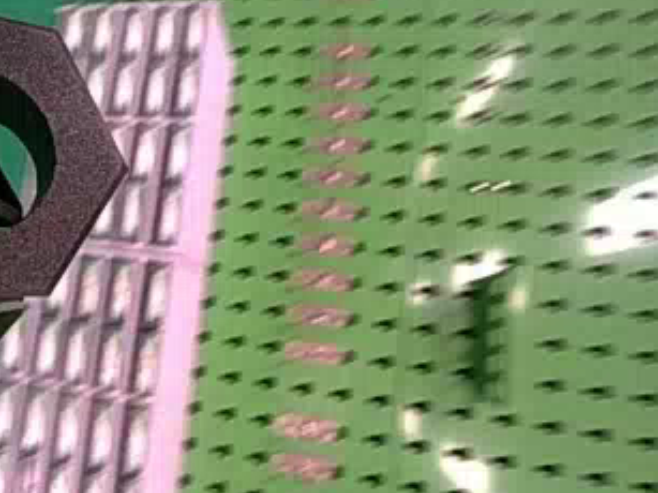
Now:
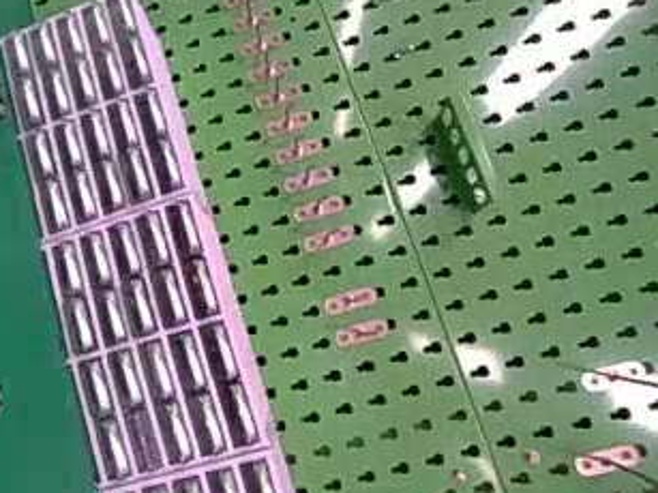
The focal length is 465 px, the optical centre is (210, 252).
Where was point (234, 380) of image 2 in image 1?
[132, 475]
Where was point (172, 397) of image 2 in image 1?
[65, 461]
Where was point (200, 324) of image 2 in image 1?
[127, 399]
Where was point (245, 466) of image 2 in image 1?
out of view
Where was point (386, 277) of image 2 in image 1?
[355, 421]
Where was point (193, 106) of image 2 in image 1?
[238, 146]
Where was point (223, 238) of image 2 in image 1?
[208, 300]
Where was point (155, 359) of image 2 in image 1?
[68, 412]
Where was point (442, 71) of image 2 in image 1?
[521, 227]
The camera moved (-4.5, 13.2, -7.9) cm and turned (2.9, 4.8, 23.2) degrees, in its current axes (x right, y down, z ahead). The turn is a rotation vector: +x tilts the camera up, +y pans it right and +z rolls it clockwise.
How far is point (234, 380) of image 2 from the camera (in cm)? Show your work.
In image 1: (132, 475)
Lens distortion: small
With the camera's turn undone = (132, 475) rotated by (-2.9, -4.8, -23.2) degrees = (193, 528)
Shift in y = 528 - 380 = 148 px
Pixels from centre = 528 - 252 = 276 px
Depth = (focal length * move down - pixels from centre * move ahead) / shift = (465 * 13.2 - 276 * (-7.9)) / 148 = (6138 - (-2180.4)) / 148 = 8318.4 / 148 = 56.2 cm
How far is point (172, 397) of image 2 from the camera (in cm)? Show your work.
In image 1: (65, 461)
Lens distortion: small
With the camera's turn undone = (65, 461) rotated by (-2.9, -4.8, -23.2) degrees = (123, 545)
Shift in y = 545 - 397 = 148 px
Pixels from centre = 545 - 252 = 293 px
Depth = (focal length * move down - pixels from centre * move ahead) / shift = (465 * 13.2 - 293 * (-7.9)) / 148 = (6138 - (-2314.7)) / 148 = 8452.7 / 148 = 57.1 cm
